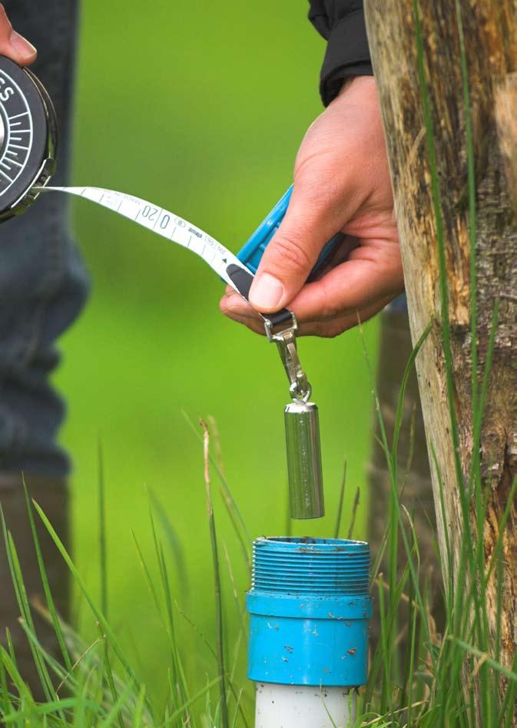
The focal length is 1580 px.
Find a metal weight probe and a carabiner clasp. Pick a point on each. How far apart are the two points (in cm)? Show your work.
Metal weight probe: pixel (300, 430), depth ≈ 67.2 cm
Carabiner clasp: pixel (289, 357), depth ≈ 68.9 cm
Gap in the image plane ≈ 3.1 cm
Depth gap = 68.9 - 67.2 = 1.7 cm
Total distance = √(gap in the image plane² + depth gap²) = √(3.1² + 1.7²) = 3.5 cm
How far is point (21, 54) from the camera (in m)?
0.785
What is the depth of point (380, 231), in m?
0.754
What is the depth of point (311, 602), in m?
0.638
